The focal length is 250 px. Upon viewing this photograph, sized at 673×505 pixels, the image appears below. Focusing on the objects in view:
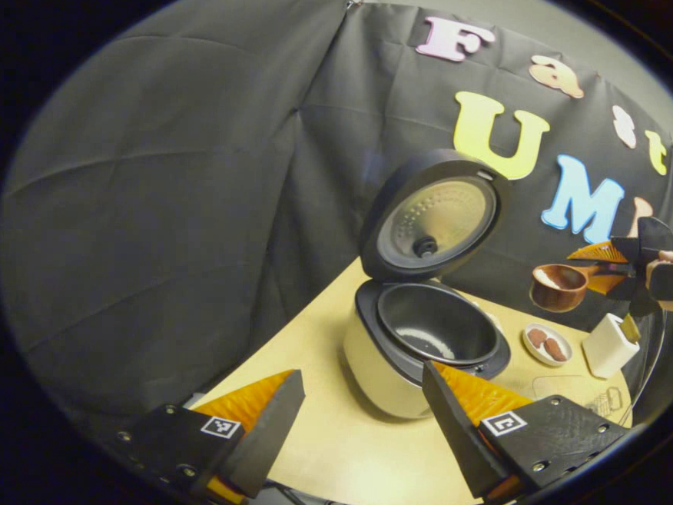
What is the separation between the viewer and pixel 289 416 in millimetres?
109

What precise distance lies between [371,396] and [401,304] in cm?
20.7

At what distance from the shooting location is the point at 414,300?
0.461m

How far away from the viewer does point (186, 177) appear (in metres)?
0.540

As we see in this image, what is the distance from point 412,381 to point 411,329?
8.79 inches

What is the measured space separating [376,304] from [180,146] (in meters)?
0.629

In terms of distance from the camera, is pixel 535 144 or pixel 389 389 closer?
pixel 389 389

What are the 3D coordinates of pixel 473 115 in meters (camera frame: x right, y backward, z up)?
(0.444, -0.610, 0.529)

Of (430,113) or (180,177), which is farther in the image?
(430,113)

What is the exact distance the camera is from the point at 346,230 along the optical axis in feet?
2.954

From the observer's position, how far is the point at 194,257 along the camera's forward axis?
650mm

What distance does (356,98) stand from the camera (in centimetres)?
69.8

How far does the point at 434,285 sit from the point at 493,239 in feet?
1.496

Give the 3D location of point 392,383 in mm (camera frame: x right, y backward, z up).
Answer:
(72, -281, -201)

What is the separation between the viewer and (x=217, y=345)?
0.803m

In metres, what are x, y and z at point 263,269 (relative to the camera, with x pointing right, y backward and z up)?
(-0.297, -0.971, -0.077)

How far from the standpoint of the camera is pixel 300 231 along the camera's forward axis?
94.0cm

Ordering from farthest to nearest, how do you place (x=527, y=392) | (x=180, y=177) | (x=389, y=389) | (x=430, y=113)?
(x=430, y=113)
(x=180, y=177)
(x=527, y=392)
(x=389, y=389)

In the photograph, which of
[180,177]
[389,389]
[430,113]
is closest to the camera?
[389,389]

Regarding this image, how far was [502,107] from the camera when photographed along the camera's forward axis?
551mm

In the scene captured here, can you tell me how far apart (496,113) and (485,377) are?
867 millimetres

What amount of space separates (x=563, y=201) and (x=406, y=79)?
2.465 ft

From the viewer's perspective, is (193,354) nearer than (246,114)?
No
